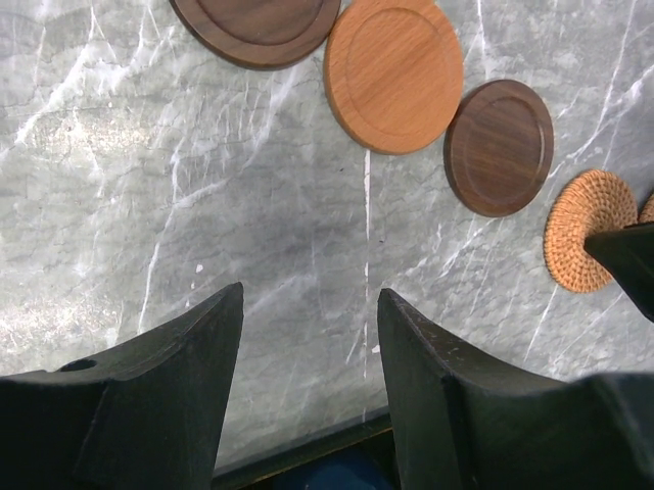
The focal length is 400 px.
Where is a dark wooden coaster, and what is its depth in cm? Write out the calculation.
Pixel: (501, 133)
Endpoints: (470, 207), (530, 88)
Apparent size = sqrt((530 - 470)^2 + (207 - 88)^2) = 133 px
Physical size ≈ 8.9 cm
Distance from the camera = focal length * physical size / apparent size = 400 * 8.9 / 133 = 26.8 cm
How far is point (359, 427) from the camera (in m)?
0.271
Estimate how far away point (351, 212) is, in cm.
24.2
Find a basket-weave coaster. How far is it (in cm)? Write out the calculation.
Pixel: (596, 203)
Endpoints: (563, 286), (611, 173)
Apparent size = sqrt((611 - 563)^2 + (286 - 173)^2) = 123 px
Physical size ≈ 9.6 cm
Distance from the camera = focal length * physical size / apparent size = 400 * 9.6 / 123 = 31.2 cm
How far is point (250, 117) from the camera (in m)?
0.210
